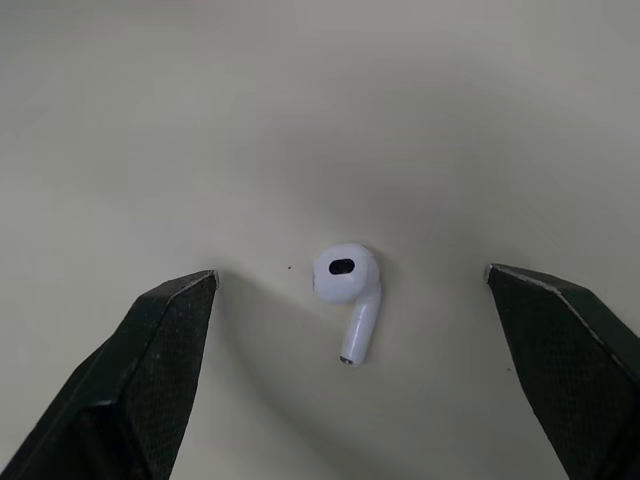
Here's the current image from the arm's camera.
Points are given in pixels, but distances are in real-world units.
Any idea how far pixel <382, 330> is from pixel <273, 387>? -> 0.033 m
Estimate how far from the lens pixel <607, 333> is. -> 0.064 m
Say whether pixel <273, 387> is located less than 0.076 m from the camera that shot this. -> no
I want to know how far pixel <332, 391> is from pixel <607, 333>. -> 0.065 m
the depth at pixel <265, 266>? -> 0.107 m
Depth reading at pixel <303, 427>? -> 0.103 m
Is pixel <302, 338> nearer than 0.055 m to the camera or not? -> no
